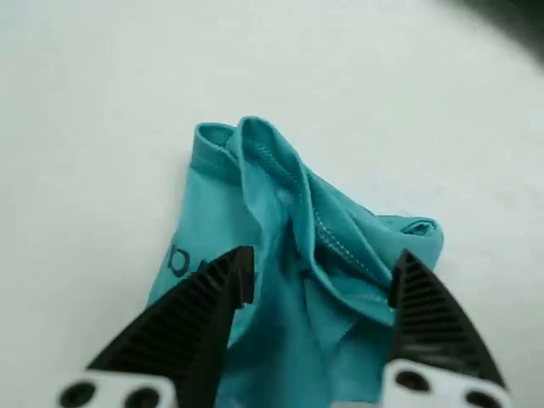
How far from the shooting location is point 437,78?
183 mm

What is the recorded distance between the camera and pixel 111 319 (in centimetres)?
23.0

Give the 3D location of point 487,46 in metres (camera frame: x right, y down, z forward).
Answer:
(0.100, -0.073, 0.178)

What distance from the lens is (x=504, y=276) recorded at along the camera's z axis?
17.9cm

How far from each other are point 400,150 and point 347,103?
1.39 inches

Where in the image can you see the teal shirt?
[280,195]

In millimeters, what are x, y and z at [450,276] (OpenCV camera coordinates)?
(86, 35, 185)

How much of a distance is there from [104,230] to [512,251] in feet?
0.713

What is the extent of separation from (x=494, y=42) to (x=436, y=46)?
2.5 centimetres

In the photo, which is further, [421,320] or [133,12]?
[133,12]

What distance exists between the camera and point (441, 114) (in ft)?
0.602

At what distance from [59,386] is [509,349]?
0.188 meters

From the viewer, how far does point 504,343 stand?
0.591ft

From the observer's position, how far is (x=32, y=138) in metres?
0.240

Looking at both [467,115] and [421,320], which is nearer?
[421,320]

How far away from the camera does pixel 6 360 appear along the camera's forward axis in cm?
25.0

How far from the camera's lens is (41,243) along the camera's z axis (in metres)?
0.241

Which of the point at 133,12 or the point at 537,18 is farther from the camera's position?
the point at 133,12
